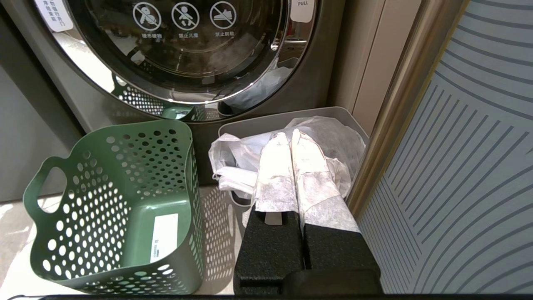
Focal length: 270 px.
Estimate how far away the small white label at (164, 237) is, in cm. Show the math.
Real size ≈ 7.4 cm
Endpoints: (152, 237), (177, 238)
Apparent size = √((177 - 152)² + (238 - 237)²) = 25 px
Distance from the camera = focal length × real size / apparent size = 270 × 7.4 / 25 = 79.9 cm
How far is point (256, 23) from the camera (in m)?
0.564
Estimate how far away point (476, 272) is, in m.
0.262
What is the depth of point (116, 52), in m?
0.561
